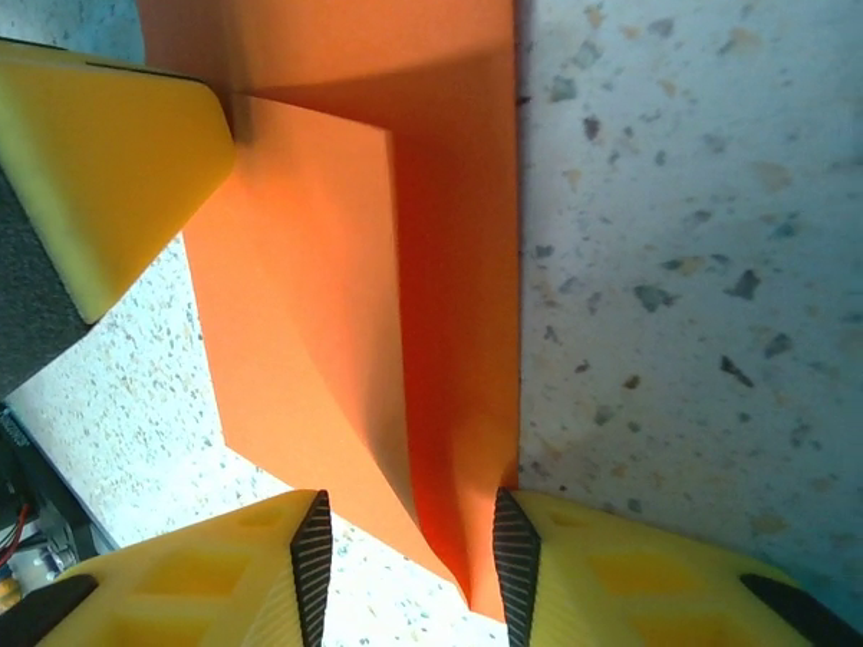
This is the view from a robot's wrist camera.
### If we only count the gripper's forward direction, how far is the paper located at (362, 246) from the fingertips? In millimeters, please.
Something like 19 millimeters.

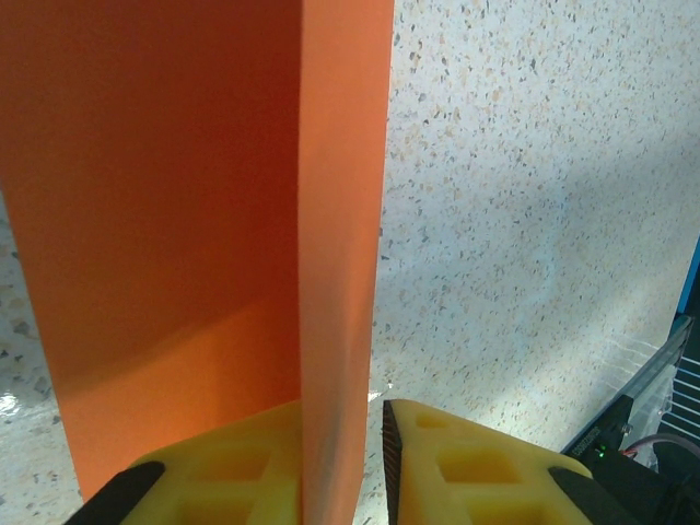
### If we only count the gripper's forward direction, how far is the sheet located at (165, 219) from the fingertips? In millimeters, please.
Something like 19 millimeters.

